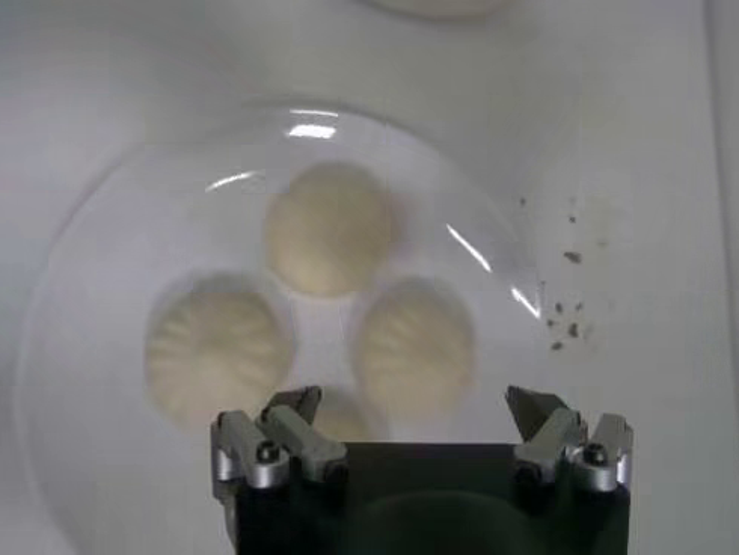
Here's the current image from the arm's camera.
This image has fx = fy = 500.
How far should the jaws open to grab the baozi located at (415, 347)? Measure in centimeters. ~8.2 cm.
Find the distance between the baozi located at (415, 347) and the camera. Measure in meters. ~0.326 m.
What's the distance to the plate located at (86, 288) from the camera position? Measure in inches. ~11.1 in.
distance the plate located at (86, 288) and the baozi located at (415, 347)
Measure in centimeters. ~20.0 cm.
